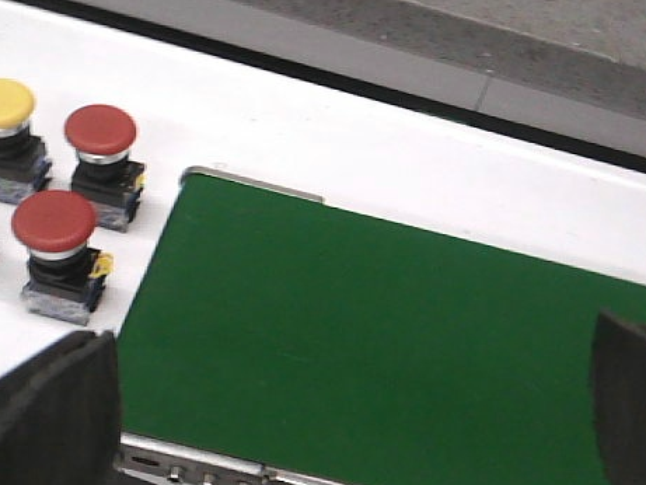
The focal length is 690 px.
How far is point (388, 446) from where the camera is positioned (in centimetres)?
30.6

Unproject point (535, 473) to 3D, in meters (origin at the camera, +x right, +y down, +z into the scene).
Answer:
(0.096, 0.103, 0.310)

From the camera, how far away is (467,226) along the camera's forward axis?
486 mm

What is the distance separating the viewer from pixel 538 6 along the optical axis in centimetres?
50.5

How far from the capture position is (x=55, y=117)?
481mm

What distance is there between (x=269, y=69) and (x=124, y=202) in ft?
0.668

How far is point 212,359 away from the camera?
31.7 cm

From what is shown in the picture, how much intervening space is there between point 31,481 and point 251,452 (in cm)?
22.5

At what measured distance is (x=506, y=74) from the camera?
51.2 centimetres

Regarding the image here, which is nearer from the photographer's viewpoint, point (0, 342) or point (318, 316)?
point (318, 316)

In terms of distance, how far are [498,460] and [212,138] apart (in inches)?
11.72

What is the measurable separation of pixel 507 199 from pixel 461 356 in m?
0.203

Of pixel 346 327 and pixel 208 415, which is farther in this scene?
pixel 346 327

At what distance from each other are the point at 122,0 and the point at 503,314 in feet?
1.256

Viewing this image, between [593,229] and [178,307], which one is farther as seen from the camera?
[593,229]

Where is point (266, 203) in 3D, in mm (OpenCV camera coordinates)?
(-31, -21, 378)

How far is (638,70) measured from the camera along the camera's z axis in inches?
18.95

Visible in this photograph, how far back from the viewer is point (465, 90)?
53.7 centimetres

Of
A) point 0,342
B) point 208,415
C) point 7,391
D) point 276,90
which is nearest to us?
point 7,391

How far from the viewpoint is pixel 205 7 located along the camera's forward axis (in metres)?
0.526

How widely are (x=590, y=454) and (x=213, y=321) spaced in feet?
0.611

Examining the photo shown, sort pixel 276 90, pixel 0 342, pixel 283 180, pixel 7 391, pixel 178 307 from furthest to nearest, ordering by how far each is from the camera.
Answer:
pixel 276 90
pixel 283 180
pixel 0 342
pixel 178 307
pixel 7 391

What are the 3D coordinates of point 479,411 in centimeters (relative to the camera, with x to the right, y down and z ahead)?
(7.4, 7.9, 32.4)
